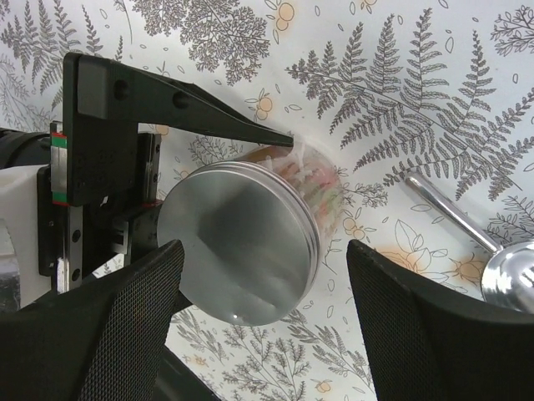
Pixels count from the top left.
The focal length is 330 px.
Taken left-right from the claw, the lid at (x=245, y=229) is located 9 mm left.
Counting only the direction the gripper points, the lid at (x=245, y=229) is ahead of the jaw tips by 7 mm.
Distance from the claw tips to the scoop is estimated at 156 mm.
